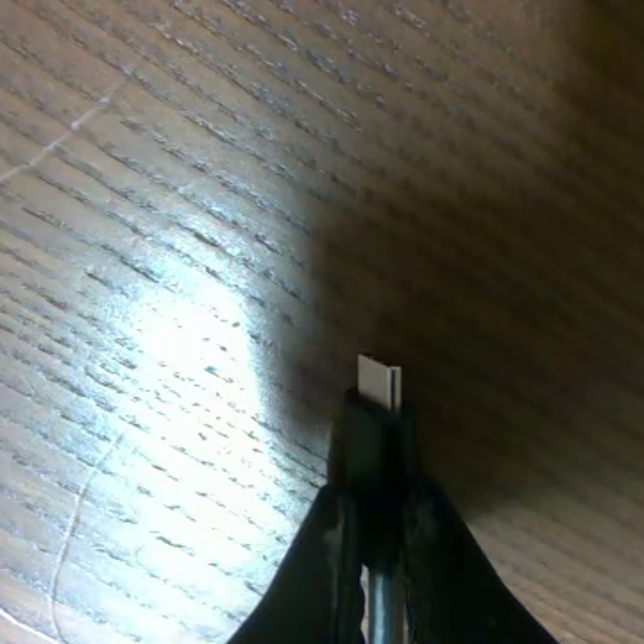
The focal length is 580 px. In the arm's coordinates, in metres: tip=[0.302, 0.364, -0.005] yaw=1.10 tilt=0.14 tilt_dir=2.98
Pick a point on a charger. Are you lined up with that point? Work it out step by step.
Charger: at (372, 430)
Spot straight below the gripper: (363, 517)
Offset right in the picture ≈ 0.001 m
Offset up in the picture ≈ 0.020 m
Picture right, in the arm's axes = (cos(yaw), sin(yaw)) = (cos(1.10), sin(1.10)) = (0.454, 0.891)
Picture up, in the arm's axes = (-sin(yaw), cos(yaw)) = (-0.891, 0.454)
Move = offset right × picture right + offset up × picture up = 0.001 × (0.454, 0.891) + 0.020 × (-0.891, 0.454) = (-0.017, 0.010) m
Goal = tip + move = (0.302, 0.364) + (-0.017, 0.010) = (0.285, 0.374) m
Distance to move = √((-0.017)² + 0.010²) = 0.01972 m
Lined up (within 0.02 m)? 0.01972 < 0.02, so yes
